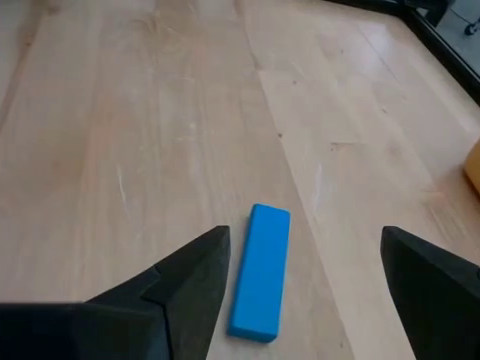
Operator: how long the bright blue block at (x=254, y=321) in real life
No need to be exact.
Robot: 8 centimeters
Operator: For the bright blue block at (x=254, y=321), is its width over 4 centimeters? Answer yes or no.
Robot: no
